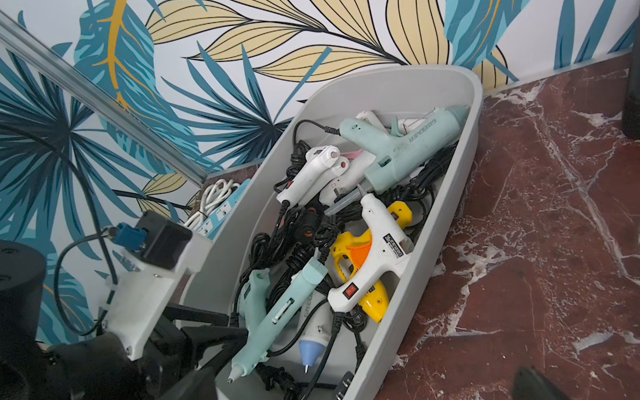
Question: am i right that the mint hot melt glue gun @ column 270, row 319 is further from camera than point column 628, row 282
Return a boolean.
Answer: true

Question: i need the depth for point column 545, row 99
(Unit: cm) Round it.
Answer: 40 cm

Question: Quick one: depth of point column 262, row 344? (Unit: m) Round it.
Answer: 0.36 m

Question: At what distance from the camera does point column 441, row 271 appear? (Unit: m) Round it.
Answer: 0.36 m

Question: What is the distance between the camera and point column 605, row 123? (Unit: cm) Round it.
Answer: 34 cm

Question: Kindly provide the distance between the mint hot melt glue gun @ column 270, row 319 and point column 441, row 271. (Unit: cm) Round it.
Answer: 21 cm

